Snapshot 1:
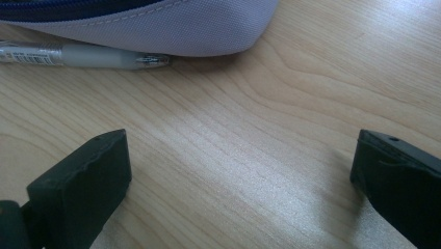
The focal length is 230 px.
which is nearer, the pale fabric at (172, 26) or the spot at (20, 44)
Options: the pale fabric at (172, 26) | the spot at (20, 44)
the pale fabric at (172, 26)
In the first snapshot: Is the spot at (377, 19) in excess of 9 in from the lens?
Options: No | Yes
No
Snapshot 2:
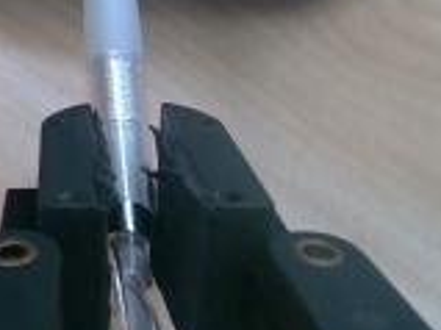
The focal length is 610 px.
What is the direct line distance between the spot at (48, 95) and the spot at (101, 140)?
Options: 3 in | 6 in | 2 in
3 in
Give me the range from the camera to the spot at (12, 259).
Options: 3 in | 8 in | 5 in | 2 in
3 in
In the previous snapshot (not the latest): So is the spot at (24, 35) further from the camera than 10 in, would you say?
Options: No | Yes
No
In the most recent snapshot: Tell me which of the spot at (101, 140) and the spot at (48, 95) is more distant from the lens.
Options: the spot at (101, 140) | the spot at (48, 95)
the spot at (48, 95)
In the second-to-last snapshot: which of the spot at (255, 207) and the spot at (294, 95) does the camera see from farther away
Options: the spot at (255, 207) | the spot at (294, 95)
the spot at (294, 95)
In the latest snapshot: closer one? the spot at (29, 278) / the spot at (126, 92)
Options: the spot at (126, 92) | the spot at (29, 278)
the spot at (29, 278)
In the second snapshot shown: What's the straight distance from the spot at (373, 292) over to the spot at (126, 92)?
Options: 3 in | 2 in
2 in
